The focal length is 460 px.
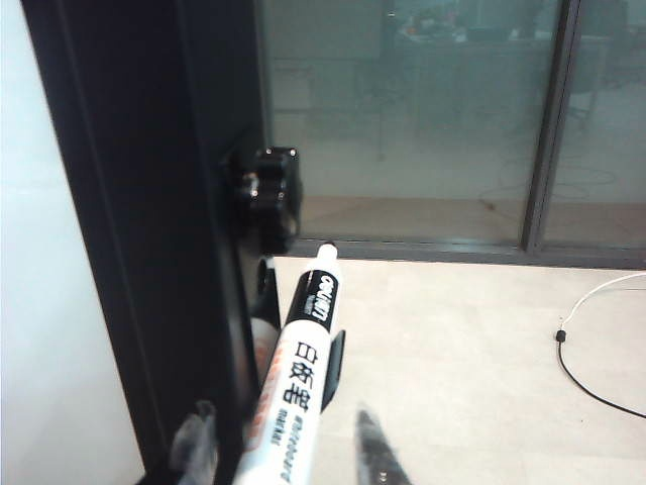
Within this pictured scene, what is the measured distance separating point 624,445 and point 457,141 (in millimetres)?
1128

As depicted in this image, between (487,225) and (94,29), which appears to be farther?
(487,225)

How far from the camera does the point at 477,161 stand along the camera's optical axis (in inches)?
71.47

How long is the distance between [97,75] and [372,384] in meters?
1.351

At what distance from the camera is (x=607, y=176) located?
1.787m

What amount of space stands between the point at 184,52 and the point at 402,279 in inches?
72.58

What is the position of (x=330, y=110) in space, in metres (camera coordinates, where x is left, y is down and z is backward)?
(-0.007, -0.504, -1.774)

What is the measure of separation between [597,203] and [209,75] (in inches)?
81.82

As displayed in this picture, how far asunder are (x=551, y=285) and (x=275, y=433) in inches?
76.81

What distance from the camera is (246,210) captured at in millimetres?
89

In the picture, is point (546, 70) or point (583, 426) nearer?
point (583, 426)

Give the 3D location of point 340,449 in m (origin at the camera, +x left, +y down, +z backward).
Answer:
(-0.029, 0.514, -1.139)

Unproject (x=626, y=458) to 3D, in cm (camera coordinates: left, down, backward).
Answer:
(-71.5, 52.1, -110.0)

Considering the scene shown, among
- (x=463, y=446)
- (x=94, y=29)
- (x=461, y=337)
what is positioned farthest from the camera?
(x=461, y=337)

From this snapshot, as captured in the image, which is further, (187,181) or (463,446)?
(463,446)

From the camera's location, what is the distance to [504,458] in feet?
3.639

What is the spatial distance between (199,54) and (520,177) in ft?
6.359

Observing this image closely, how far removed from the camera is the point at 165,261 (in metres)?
0.085

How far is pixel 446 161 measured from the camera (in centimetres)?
182.5

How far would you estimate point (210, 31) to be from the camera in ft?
0.243

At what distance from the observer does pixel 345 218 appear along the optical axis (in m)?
1.973

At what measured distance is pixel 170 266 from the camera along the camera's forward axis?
0.279ft

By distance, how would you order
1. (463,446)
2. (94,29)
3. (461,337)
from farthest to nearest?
(461,337) → (463,446) → (94,29)
